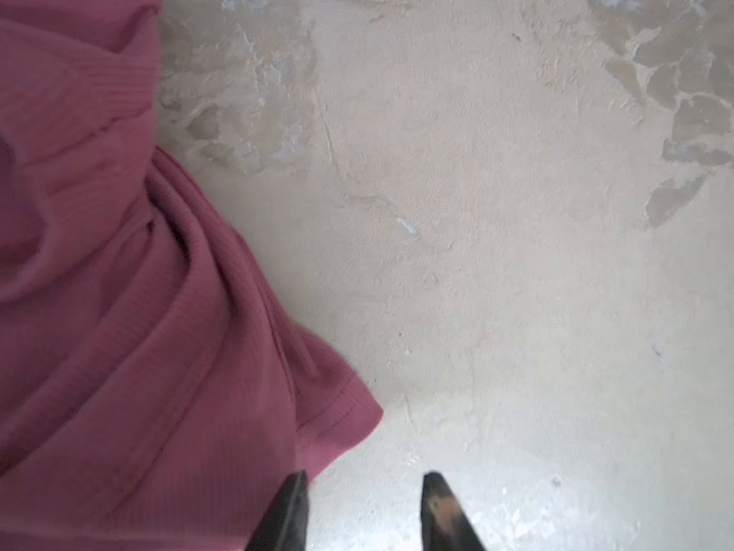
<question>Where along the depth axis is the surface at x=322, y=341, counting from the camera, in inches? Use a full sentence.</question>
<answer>Along the camera's viewing axis, the surface at x=322, y=341 is 5.9 in out.</answer>
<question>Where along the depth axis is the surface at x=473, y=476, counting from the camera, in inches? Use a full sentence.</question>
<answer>Along the camera's viewing axis, the surface at x=473, y=476 is 6.1 in out.</answer>
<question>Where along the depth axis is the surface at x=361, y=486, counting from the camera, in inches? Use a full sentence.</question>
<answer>Along the camera's viewing axis, the surface at x=361, y=486 is 5.9 in out.</answer>
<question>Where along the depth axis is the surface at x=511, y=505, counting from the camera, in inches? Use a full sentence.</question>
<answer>Along the camera's viewing axis, the surface at x=511, y=505 is 6.1 in out.</answer>
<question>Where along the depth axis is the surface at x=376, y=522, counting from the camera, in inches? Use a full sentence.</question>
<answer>Along the camera's viewing axis, the surface at x=376, y=522 is 5.9 in out.</answer>
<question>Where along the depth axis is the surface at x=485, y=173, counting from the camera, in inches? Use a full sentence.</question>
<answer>Along the camera's viewing axis, the surface at x=485, y=173 is 6.5 in out.</answer>
